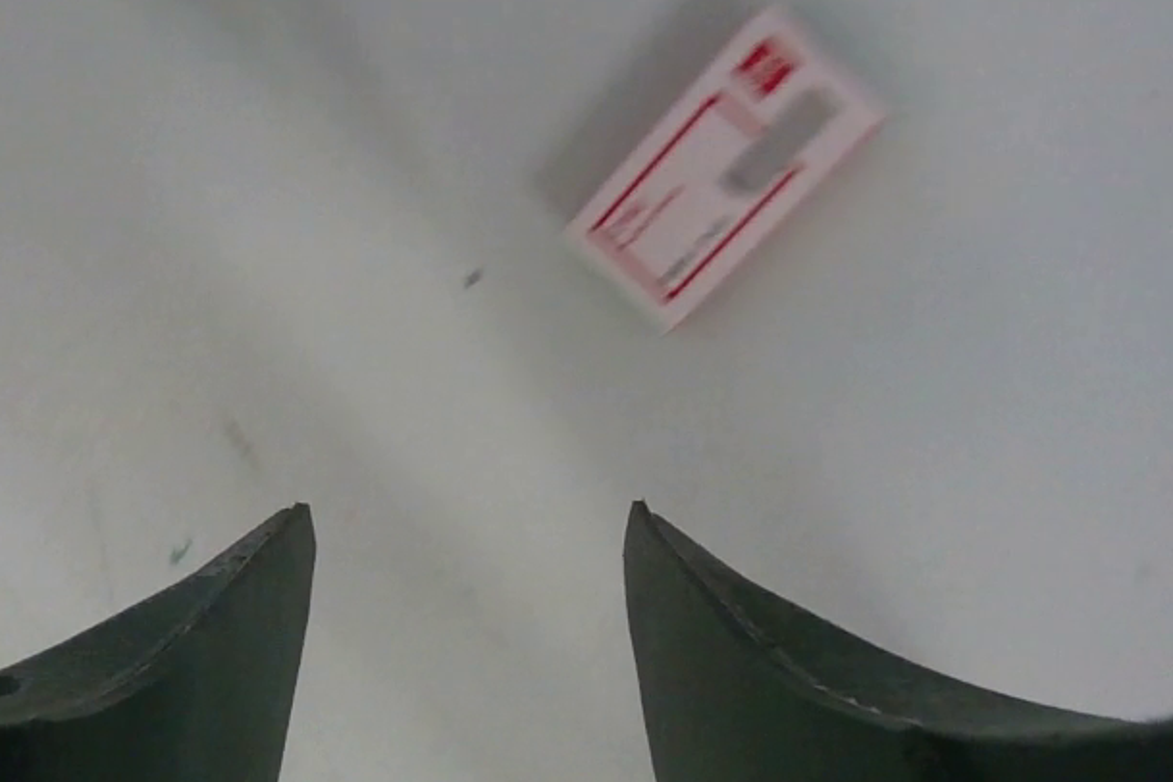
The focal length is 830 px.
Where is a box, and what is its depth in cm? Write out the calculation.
Pixel: (777, 114)
Edges: (666, 114), (776, 225)
Apparent span = sqrt((776 - 666)^2 + (225 - 114)^2) = 156 px
Actual span ≈ 3.7 cm
Distance = focal length * actual span / apparent span = 830 * 3.7 / 156 = 19.7 cm
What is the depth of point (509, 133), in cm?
21.7
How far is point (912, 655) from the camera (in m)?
0.231
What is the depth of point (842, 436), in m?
0.220
